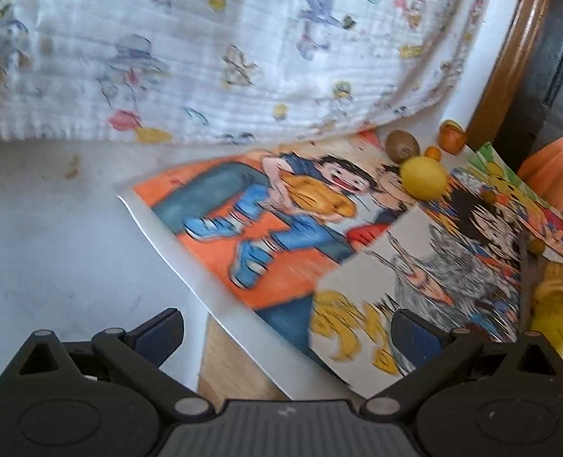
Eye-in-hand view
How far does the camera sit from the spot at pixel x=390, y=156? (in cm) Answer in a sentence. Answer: Along the camera's viewing axis, the spot at pixel x=390, y=156 is 44.9cm out.
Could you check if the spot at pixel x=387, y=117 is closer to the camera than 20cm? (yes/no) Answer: No
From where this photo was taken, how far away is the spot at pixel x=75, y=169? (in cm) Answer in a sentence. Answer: The estimated depth of the spot at pixel x=75, y=169 from the camera is 20.0cm.
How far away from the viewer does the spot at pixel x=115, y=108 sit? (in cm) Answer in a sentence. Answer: The image puts the spot at pixel x=115, y=108 at a depth of 18.2cm.
